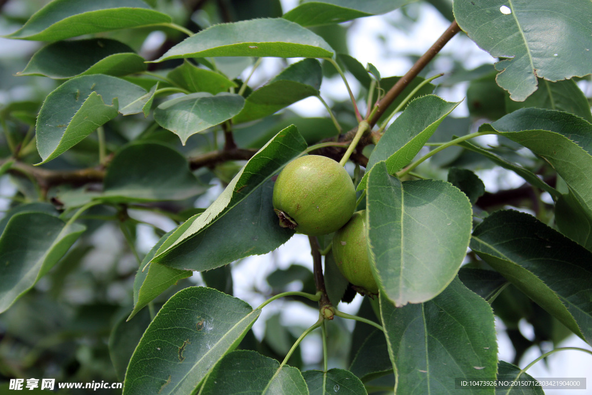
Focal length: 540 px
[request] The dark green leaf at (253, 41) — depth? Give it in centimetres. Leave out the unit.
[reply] 20.1
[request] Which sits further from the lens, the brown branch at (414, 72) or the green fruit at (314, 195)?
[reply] brown branch
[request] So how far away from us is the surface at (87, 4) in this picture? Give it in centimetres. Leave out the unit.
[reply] 25.1
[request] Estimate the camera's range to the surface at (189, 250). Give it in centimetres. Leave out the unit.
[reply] 18.3
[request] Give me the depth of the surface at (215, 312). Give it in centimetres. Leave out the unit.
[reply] 18.7
